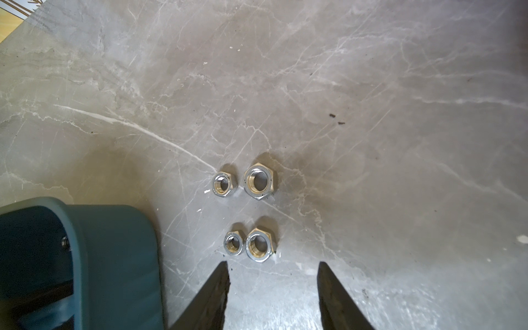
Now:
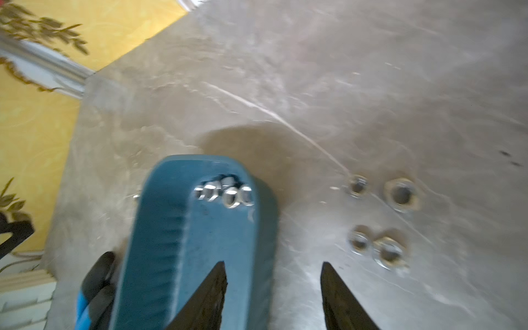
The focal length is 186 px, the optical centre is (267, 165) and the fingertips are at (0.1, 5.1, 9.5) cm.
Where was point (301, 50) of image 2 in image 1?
[151, 47]
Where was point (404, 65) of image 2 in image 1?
[243, 46]
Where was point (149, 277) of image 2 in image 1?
out of view
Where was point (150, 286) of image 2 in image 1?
out of view
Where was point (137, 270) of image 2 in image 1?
out of view
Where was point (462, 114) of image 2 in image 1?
[296, 85]
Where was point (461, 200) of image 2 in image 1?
[308, 170]
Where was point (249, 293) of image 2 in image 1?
out of view
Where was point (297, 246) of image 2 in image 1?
[184, 267]
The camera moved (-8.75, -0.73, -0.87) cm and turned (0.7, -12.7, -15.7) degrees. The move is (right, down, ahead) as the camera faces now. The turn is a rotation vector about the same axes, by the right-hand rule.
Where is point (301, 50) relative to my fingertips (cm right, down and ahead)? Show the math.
Same point in image 1: (151, 47)
Lens distortion: small
Corrected for the turn = (151, 47) rotated by (-0.7, 12.7, 15.7) degrees = (233, 41)
Shift in x = 233 - 301 = -68 px
Pixels from centre = 233 - 267 = -34 px
Depth = (focal length * move right - pixels from centre * move ahead) / shift = (186 * (-8.75) - (-34) * (-0.87)) / (-68) = (-1627.5 - 29.58) / (-68) = -1657.08 / (-68) = 24.4 cm
Right of the camera ~ 4.5 cm
Down from the camera ~ -14.1 cm
Offset = (right, down, depth) - fingertips = (4.5, -14.1, 24.4) - (0.1, 5.1, 9.5) = (4.4, -19.2, 14.9) cm
If I closed now, would that point be between the fingertips? no
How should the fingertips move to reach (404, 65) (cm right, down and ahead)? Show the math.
Same point in image 1: (243, 46)
Lens distortion: small
Corrected for the turn = (243, 46) rotated by (-0.7, 12.7, 15.7) degrees = (317, 51)
Shift in x = 317 - 404 = -87 px
Pixels from centre = 317 - 267 = 50 px
Depth = (focal length * move right - pixels from centre * move ahead) / shift = (186 * (-8.75) - 50 * (-0.87)) / (-87) = (-1627.5 - (-43.5)) / (-87) = -1584 / (-87) = 18.2 cm
Right of the camera ~ 13.4 cm
Down from the camera ~ -9.1 cm
Offset = (right, down, depth) - fingertips = (13.4, -9.1, 18.2) - (0.1, 5.1, 9.5) = (13.3, -14.2, 8.7) cm
If I closed now, would that point be between the fingertips? no
